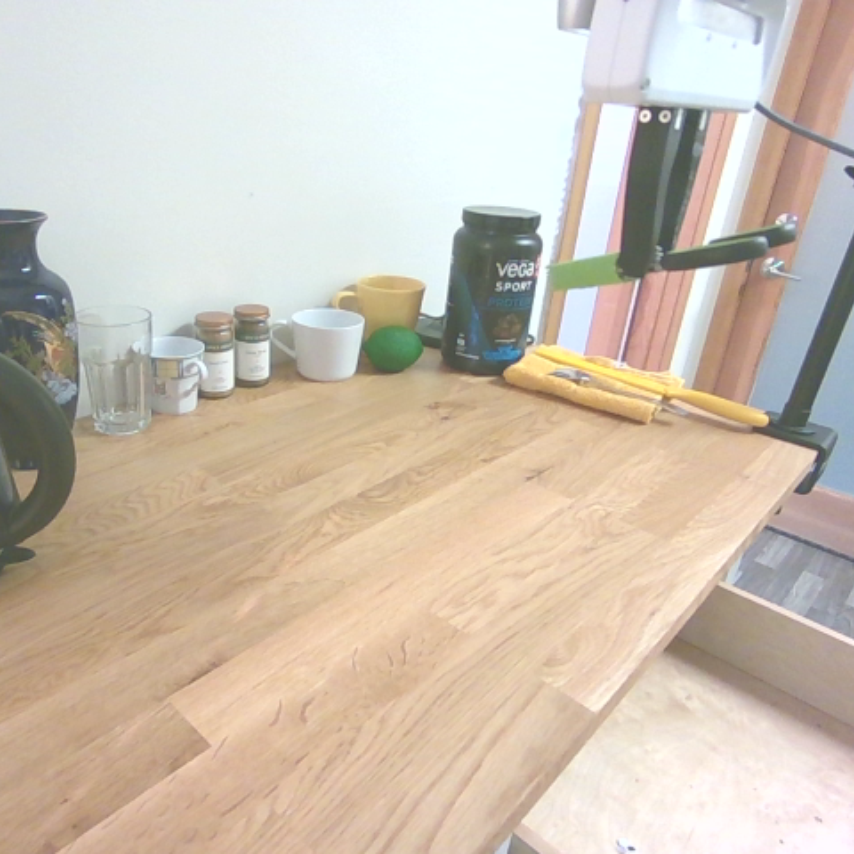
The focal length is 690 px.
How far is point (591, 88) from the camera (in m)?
0.375
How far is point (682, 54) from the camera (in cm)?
36.9
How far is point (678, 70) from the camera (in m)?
0.372
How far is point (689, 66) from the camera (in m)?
0.380
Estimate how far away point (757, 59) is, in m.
0.447
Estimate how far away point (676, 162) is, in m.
0.428
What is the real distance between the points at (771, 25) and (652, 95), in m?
0.168
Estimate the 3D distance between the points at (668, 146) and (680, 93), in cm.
4.0
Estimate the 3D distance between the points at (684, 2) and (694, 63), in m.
0.042
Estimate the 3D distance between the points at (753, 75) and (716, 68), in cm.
7.1
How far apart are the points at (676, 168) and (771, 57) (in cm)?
12.0
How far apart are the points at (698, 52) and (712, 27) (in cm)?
2.4
